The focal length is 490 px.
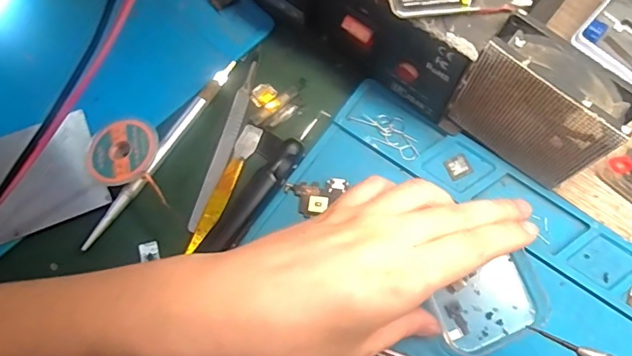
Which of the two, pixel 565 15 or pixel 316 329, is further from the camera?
pixel 565 15

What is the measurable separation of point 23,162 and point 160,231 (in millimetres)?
78

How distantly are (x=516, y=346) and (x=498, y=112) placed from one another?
0.134m

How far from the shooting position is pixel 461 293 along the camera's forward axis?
10.96 inches

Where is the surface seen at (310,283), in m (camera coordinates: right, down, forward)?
(-0.002, 0.044, 0.202)

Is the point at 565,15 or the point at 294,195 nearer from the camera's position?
the point at 294,195

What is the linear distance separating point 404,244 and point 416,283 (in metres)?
0.020

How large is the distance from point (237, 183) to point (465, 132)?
14.7 centimetres

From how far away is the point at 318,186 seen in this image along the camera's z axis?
30.2 centimetres

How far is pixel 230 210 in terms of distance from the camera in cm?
29.5

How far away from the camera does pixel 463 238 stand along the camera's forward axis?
228mm

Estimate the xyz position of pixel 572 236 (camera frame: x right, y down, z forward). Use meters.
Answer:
(0.156, 0.035, 0.283)

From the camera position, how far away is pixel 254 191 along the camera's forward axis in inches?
11.61

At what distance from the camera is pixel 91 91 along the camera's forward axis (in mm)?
336

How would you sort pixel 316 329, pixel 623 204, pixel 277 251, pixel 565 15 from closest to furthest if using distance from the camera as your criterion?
pixel 316 329, pixel 277 251, pixel 623 204, pixel 565 15

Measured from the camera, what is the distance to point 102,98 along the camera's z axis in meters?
0.335

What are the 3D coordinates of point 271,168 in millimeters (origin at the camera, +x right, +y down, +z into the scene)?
(-26, -5, 296)

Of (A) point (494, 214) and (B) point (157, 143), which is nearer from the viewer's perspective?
(A) point (494, 214)

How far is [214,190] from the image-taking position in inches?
11.99

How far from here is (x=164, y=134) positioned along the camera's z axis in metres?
0.314

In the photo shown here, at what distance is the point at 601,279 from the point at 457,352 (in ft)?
0.323

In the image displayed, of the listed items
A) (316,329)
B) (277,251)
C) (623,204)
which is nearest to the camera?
(316,329)

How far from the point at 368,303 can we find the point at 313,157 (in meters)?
0.128
